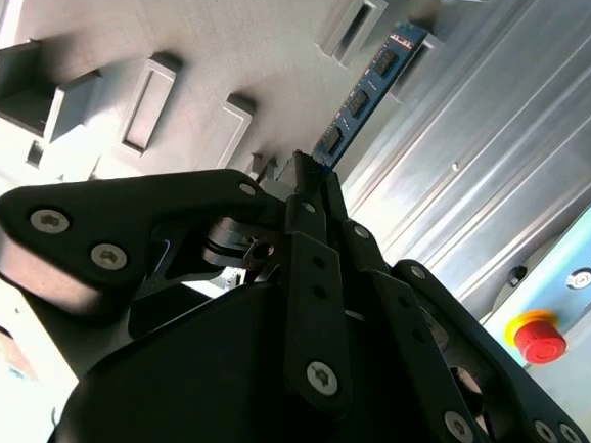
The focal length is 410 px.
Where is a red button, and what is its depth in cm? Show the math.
Pixel: (541, 343)
Edge pixels: (527, 323), (552, 360)
Apparent size = √((552 − 527)² + (360 − 323)²) = 45 px
Physical size ≈ 3.0 cm
Distance from the camera = focal length × physical size / apparent size = 410 × 3.0 / 45 = 27.3 cm
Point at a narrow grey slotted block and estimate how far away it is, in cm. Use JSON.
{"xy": [348, 26], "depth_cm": 19.5}
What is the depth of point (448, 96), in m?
0.24
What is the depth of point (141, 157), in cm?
25.7
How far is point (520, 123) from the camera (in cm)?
24.8
